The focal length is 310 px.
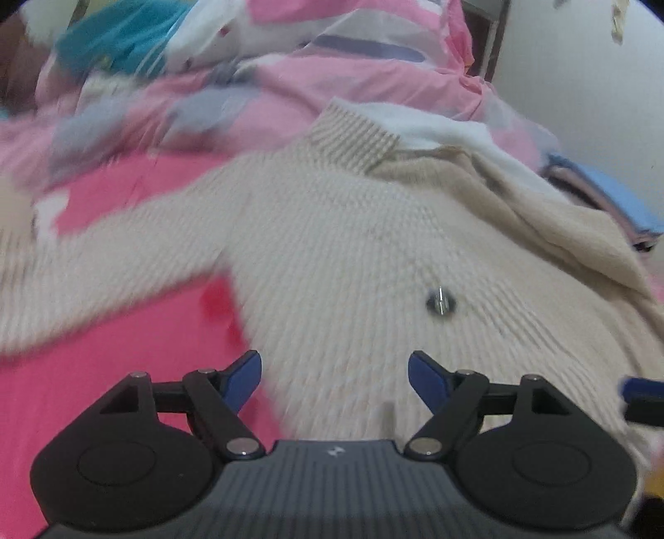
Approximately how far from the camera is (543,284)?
0.993 feet

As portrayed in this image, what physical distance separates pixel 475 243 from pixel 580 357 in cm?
18.8

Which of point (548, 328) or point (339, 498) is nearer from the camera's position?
point (339, 498)

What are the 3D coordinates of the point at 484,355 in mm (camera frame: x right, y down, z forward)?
(120, 63, 219)

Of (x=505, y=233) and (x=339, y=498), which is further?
(x=505, y=233)

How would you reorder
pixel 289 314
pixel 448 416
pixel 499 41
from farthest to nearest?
pixel 499 41
pixel 289 314
pixel 448 416

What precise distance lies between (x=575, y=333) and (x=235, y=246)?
36.0 centimetres

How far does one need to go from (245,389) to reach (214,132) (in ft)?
1.454

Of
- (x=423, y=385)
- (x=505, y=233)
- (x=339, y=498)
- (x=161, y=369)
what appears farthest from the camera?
(x=505, y=233)

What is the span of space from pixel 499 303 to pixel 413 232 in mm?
124

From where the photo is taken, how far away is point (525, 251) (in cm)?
35.0

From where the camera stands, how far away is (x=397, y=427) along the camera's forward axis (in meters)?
0.171

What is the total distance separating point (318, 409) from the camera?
173 millimetres

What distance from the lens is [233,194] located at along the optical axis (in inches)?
12.93

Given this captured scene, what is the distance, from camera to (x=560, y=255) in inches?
13.56

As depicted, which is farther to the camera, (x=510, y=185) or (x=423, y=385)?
(x=510, y=185)

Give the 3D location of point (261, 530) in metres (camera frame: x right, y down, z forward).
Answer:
(-0.012, 0.042, 0.036)

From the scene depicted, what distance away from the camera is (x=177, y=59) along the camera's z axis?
42.7 cm

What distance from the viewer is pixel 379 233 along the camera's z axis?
0.326 m

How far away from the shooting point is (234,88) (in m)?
0.461

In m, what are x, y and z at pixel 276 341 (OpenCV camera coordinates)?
(-0.041, 0.043, 0.204)

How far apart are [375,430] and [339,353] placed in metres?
0.060

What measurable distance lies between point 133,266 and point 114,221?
3.51 inches
